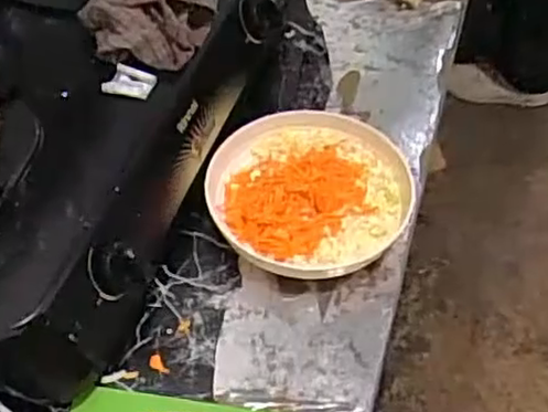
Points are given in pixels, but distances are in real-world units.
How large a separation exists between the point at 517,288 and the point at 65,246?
1153mm

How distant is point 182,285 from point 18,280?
15.6 cm

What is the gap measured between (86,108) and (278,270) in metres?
0.232

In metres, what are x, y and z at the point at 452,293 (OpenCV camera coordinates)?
(0.350, 0.174, 1.538)

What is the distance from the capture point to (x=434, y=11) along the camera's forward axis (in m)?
0.894

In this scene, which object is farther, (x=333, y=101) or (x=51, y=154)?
(x=333, y=101)

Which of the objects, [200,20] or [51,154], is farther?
[200,20]

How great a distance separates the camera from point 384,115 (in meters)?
0.794

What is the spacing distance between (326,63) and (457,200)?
0.847m

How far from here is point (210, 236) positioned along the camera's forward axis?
0.706 metres

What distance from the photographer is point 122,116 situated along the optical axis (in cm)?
67.2

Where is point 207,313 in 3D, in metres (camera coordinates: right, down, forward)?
(-0.061, 0.096, 0.655)

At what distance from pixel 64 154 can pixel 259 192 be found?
18.8cm

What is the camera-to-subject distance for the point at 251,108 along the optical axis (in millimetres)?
766

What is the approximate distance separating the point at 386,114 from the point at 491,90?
1.119 m

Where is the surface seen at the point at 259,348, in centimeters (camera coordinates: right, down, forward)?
(-1.4, 12.3, 63.8)

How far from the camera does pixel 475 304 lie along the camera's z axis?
1532 mm

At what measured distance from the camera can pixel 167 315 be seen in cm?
65.3

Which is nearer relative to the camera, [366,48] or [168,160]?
[168,160]

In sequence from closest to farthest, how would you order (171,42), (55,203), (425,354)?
1. (55,203)
2. (171,42)
3. (425,354)

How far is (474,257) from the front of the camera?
156.5 cm

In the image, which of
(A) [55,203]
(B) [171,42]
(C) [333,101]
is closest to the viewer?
(A) [55,203]

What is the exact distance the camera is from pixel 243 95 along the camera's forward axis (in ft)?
2.494
